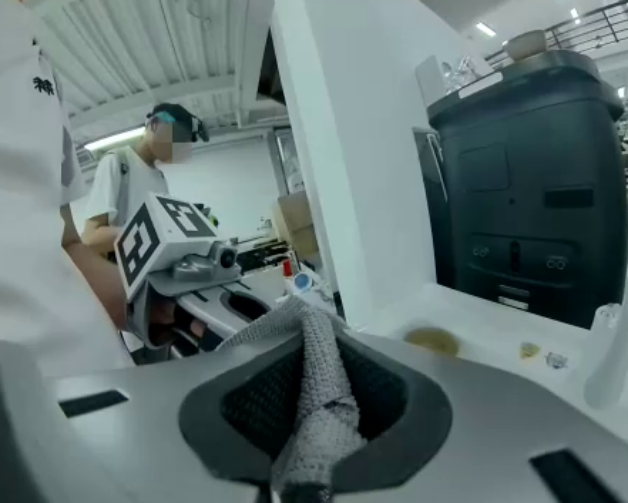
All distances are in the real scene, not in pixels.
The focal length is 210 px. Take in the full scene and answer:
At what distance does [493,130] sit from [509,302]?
1.629 feet

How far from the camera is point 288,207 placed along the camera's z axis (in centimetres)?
154.9

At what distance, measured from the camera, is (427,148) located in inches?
35.37

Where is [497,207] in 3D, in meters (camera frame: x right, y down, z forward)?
(0.509, -0.110, 0.474)

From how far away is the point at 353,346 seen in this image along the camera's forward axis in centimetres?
8.9

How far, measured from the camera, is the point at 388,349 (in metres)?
0.083

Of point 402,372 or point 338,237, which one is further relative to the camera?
point 338,237

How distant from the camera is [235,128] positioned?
304.1 centimetres

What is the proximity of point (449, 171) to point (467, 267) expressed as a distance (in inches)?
12.91

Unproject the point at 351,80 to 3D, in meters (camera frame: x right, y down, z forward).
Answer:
(0.089, -0.417, 0.427)

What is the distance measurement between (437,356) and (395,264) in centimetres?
49.9

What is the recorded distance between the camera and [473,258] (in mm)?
604

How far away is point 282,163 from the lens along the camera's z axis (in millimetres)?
2183

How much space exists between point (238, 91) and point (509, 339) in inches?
123.54

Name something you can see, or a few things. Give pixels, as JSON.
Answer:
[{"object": "grey mesh cloth", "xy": [321, 403]}]

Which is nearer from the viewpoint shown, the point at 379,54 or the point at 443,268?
the point at 379,54

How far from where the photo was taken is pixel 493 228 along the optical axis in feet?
1.660

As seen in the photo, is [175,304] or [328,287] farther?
[328,287]
